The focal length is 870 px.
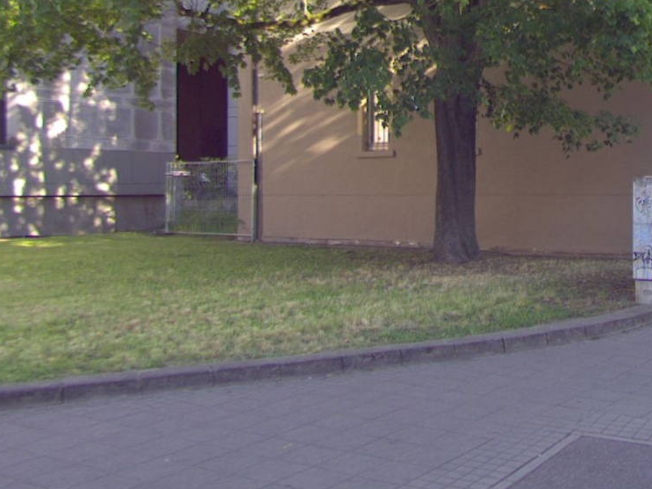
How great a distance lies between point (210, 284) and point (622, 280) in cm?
539

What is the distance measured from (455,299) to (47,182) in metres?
19.2

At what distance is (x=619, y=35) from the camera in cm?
944

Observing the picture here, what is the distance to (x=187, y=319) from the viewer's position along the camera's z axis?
30.1 feet

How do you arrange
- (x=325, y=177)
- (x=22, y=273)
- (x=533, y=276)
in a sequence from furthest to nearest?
(x=325, y=177)
(x=22, y=273)
(x=533, y=276)

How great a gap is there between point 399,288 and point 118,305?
316cm

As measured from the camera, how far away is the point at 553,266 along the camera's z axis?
12911 millimetres

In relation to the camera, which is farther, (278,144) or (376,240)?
(278,144)

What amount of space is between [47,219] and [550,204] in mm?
15381

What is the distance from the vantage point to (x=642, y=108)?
1566 centimetres

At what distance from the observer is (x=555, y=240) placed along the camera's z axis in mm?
17110

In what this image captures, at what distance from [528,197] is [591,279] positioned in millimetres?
6399

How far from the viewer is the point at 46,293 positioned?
11.5 metres

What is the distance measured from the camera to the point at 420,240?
63.1ft

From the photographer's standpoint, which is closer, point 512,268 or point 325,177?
point 512,268

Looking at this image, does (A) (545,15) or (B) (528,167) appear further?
(B) (528,167)

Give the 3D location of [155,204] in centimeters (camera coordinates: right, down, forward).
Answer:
(-524, -129, 2927)

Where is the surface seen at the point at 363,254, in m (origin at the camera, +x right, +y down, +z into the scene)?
(0.73, 0.17, 16.34)

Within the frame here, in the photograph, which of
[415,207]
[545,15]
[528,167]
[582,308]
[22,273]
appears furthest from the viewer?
[415,207]

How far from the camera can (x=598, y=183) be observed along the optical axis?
16381mm

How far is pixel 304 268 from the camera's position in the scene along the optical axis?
13510 mm

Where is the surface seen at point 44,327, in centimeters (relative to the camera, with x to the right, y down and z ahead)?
(-258, 72, 904)

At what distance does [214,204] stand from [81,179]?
16.4ft
